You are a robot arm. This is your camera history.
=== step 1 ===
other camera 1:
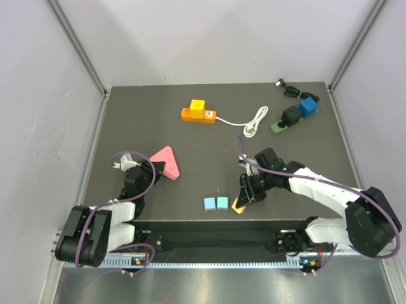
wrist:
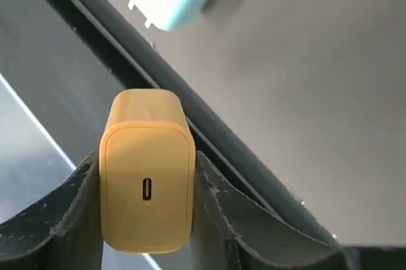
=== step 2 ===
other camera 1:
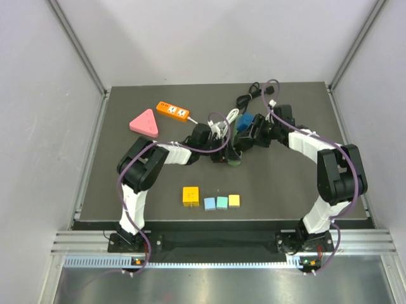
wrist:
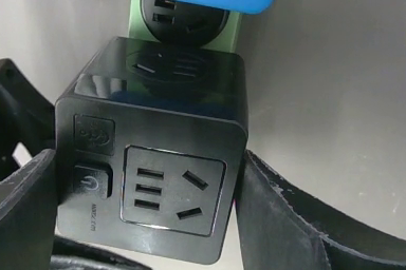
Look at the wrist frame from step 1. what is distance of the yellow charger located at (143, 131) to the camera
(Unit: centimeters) 12 cm
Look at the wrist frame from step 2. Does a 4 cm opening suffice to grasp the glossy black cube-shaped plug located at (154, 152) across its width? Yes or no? no
